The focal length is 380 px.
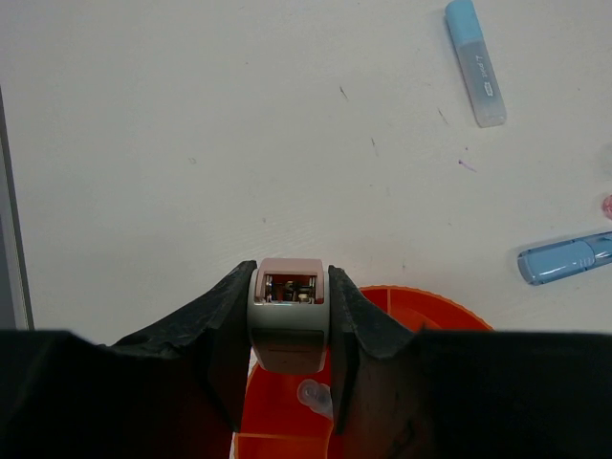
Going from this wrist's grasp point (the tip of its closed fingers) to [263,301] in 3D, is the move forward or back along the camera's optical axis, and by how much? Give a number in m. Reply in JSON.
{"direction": "back", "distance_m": 0.025}

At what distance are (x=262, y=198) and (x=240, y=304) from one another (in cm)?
19.9

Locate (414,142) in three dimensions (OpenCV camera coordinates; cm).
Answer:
(9.0, -7.6, 31.2)

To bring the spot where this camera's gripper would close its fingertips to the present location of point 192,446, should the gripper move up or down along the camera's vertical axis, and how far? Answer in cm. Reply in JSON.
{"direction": "down", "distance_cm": 2.7}

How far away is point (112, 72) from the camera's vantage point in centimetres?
34.4

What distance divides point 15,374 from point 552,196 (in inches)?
13.58

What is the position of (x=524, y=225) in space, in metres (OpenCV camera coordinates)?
(0.170, -0.006, 0.290)

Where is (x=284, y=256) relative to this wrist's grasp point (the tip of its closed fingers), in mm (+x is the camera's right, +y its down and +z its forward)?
(-11, 2, 144)

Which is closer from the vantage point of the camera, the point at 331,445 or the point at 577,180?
the point at 331,445

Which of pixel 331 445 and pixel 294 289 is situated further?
pixel 331 445

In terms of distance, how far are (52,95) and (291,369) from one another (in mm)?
350

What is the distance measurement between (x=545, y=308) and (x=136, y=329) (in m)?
0.307

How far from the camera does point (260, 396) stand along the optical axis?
19.4 cm

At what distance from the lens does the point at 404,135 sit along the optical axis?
31.4 centimetres

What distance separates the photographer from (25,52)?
0.354 meters

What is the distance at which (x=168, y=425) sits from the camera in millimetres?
63

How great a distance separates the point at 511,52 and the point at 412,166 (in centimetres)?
14.3

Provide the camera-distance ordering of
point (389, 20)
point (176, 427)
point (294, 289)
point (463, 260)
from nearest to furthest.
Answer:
point (176, 427) < point (294, 289) < point (463, 260) < point (389, 20)

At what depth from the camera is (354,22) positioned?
34.4 centimetres

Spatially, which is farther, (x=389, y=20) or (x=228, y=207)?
(x=389, y=20)

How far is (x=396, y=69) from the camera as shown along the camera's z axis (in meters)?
0.330

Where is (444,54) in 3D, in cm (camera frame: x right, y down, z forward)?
(12.3, -15.9, 33.1)

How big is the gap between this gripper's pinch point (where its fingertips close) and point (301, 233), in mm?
149

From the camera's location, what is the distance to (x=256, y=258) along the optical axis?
294mm

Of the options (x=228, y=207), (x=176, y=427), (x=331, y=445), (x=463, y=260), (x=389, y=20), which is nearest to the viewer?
(x=176, y=427)

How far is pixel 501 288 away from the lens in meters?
0.280

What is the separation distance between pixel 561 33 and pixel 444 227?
0.212 meters
